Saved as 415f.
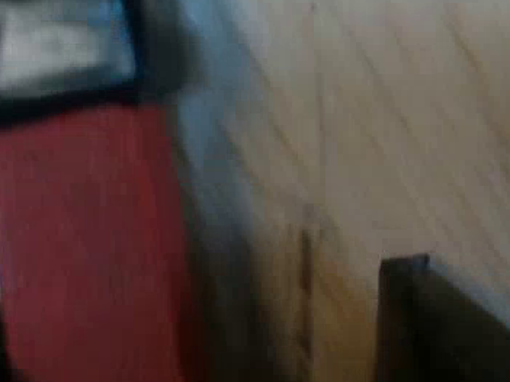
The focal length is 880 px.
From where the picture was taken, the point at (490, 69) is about 0.111 metres away.
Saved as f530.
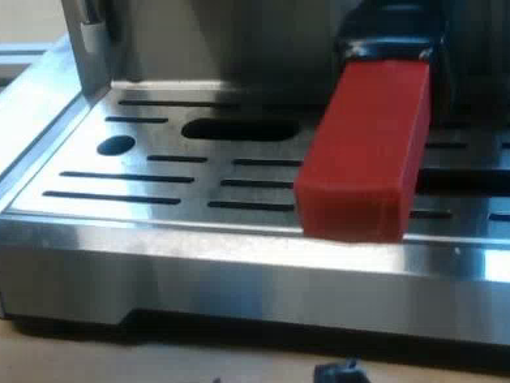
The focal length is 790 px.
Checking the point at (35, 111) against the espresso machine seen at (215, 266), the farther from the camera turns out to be the point at (35, 111).
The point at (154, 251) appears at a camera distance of 0.311 metres.
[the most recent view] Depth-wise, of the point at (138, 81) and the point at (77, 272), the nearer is the point at (77, 272).
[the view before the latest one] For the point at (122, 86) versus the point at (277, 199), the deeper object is the point at (277, 199).
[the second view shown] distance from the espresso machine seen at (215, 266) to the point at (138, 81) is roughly 0.154 metres
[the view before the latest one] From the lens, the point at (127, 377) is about 0.096 metres away.
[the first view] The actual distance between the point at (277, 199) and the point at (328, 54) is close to 0.019 metres.
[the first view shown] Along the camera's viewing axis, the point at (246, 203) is 0.111 metres out.
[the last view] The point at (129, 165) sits 0.357 metres from the camera.
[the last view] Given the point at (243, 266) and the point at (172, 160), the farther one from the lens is the point at (172, 160).
